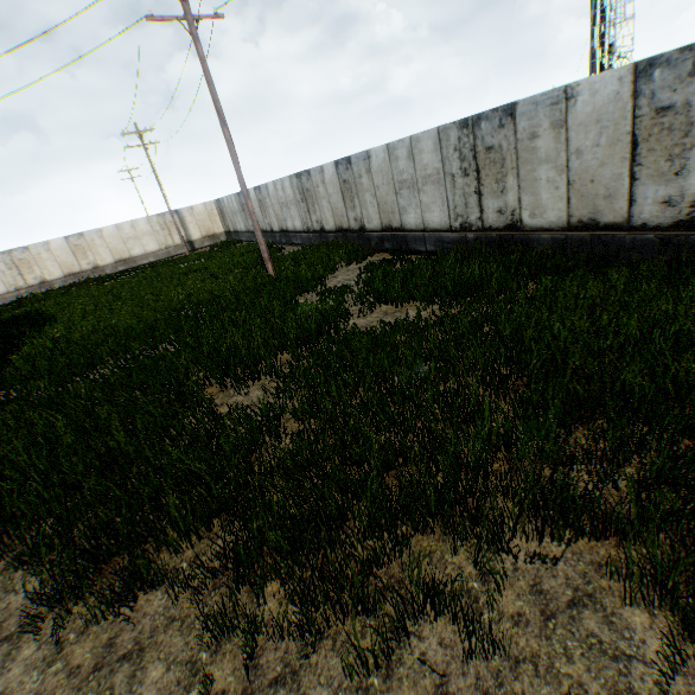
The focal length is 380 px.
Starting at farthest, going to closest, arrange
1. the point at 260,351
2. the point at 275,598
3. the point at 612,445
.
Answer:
the point at 260,351, the point at 612,445, the point at 275,598

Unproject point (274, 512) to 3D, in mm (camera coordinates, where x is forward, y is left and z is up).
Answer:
(3893, 728, -1653)

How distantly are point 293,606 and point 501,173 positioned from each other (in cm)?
998

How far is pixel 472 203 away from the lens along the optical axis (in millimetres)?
10501

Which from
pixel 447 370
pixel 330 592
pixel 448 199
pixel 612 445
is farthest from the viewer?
pixel 448 199

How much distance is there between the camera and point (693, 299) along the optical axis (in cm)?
541

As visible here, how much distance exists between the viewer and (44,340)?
40.2ft

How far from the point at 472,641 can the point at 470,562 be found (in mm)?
583

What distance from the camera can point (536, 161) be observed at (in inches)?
335

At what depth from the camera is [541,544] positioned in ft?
10.6

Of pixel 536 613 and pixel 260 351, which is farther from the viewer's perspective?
pixel 260 351

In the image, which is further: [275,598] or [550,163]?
[550,163]

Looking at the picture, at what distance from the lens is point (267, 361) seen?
7.19 m

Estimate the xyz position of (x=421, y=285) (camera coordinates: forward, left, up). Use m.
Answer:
(9.23, -1.83, 1.55)

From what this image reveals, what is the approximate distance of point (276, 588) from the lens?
11.4ft

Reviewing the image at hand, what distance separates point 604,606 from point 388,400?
3164 mm

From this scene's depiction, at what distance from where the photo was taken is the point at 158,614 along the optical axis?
3550 mm

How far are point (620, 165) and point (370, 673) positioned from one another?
29.5 ft

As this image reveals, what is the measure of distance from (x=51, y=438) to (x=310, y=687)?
5892 millimetres

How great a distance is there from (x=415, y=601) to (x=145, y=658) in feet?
7.47

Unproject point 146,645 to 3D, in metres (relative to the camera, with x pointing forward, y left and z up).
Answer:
(3.33, 1.69, -2.51)

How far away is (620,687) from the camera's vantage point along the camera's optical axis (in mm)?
2359

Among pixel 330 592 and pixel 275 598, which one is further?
pixel 275 598
